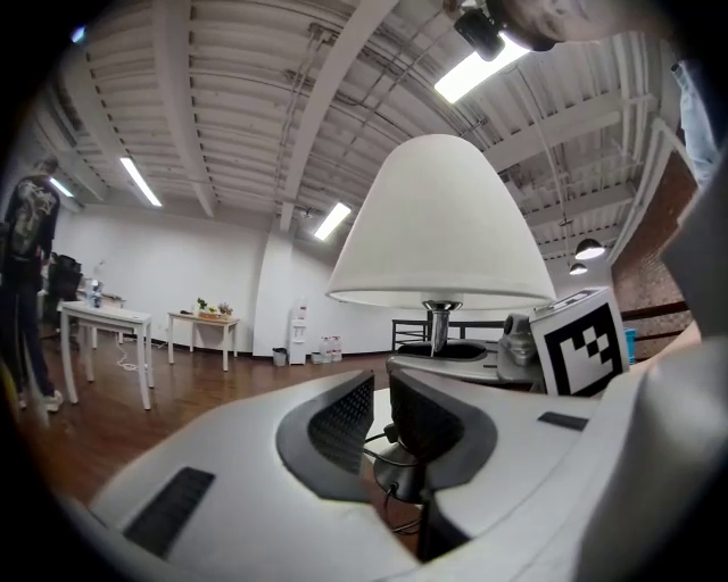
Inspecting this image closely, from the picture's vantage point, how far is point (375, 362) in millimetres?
3326

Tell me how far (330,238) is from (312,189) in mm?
1307

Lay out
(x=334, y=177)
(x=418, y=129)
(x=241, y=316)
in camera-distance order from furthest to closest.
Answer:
(x=241, y=316) > (x=334, y=177) > (x=418, y=129)

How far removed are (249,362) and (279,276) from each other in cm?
154.6

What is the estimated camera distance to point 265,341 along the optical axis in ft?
8.501

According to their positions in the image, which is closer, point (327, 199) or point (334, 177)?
point (334, 177)

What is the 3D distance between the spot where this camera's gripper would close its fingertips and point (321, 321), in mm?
3423

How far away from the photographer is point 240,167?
172.6 centimetres

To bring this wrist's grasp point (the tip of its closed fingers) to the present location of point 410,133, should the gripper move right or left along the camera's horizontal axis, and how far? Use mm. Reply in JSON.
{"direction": "right", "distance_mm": 352}

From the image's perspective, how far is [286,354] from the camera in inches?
101.17

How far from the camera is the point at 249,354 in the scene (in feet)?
8.344

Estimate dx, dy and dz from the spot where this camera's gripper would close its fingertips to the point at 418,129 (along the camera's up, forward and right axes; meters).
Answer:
(1.665, 1.251, 0.424)

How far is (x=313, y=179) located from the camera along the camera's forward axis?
6.953ft

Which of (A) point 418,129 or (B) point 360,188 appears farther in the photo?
(B) point 360,188

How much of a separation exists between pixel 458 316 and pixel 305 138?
549.0 cm

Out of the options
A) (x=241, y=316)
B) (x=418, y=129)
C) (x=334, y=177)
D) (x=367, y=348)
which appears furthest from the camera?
(x=367, y=348)

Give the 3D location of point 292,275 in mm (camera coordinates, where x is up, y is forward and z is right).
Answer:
(193, 3048, -1566)

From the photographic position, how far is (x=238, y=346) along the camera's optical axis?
245.0 centimetres

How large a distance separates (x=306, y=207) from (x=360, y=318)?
99.24 inches

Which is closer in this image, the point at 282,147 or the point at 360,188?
the point at 282,147

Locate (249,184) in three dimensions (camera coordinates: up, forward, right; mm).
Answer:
(1579, 2081, -1961)

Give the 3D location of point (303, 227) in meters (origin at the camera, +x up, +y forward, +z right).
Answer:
(1.182, 3.232, -1.475)

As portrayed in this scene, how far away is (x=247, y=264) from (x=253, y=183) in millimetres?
1404

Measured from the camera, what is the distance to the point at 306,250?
10.644 feet

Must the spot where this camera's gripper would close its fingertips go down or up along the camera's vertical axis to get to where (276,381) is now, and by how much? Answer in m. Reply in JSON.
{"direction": "down", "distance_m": 1.161}

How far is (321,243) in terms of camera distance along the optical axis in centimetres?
343.4

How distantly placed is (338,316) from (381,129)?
3.208 meters
